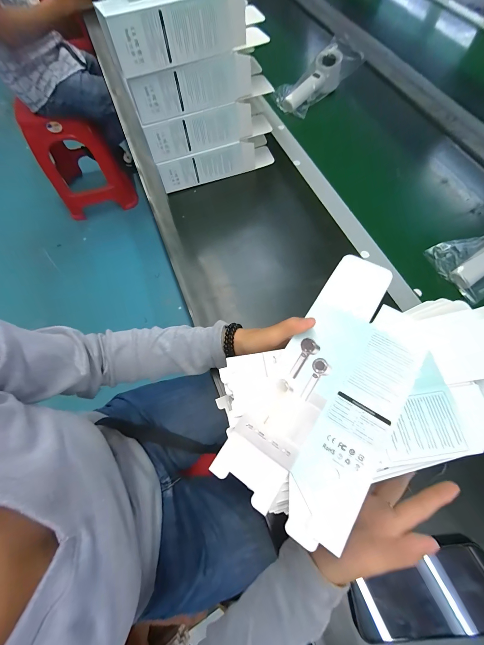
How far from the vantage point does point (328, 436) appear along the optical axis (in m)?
0.225

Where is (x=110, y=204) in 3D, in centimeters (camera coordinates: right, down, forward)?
(-74.2, -66.7, 146.1)

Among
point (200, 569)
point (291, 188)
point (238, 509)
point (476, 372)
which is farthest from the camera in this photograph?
point (291, 188)

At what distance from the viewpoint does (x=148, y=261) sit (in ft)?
5.427

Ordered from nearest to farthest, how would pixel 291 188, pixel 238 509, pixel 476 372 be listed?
pixel 476 372
pixel 238 509
pixel 291 188

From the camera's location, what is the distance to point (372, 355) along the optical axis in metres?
0.251

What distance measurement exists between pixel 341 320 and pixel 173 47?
1.404 ft

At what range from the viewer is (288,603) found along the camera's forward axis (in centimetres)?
22.7

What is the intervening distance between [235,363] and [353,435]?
12.3cm

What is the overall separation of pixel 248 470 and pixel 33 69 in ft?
4.895

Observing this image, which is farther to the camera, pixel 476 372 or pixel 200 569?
pixel 200 569

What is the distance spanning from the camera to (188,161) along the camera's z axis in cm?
47.8

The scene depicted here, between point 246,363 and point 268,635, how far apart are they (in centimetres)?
24.1

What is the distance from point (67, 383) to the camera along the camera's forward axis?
27.3 cm

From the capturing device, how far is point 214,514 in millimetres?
469

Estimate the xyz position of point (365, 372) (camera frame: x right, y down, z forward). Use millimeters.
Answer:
(117, 47, 245)

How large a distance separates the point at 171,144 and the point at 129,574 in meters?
0.573

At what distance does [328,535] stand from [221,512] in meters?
0.348

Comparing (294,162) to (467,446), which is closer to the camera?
(467,446)

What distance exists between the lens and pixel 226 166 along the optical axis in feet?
1.666

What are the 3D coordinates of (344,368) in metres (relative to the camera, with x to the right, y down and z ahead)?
(0.099, 0.044, 0.249)

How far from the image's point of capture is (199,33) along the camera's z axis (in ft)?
1.158

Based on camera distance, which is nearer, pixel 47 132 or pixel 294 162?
pixel 294 162
